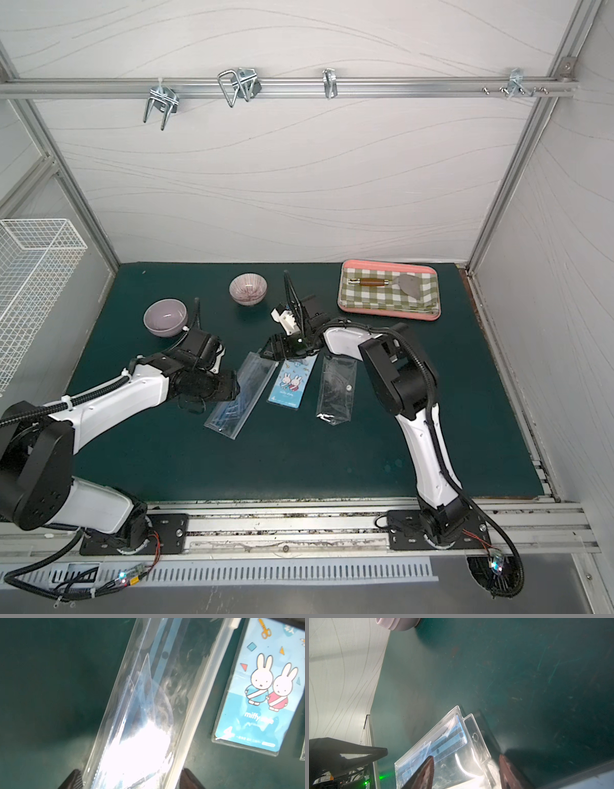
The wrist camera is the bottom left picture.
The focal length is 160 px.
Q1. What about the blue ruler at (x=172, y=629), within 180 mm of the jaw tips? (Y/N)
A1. Y

